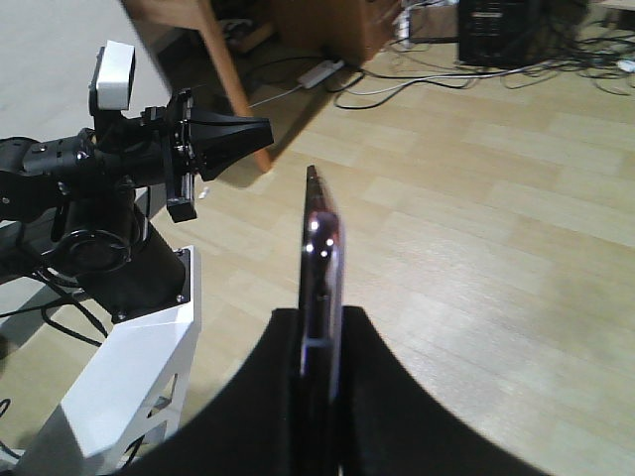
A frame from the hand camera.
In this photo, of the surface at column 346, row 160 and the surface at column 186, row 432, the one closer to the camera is the surface at column 186, row 432.
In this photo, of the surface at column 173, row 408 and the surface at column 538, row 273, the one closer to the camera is the surface at column 173, row 408.
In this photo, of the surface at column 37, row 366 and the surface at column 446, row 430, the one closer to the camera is the surface at column 446, row 430.
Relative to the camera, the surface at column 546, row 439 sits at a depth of 106.1 centimetres.
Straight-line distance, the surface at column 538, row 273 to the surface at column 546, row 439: 43.0 centimetres.
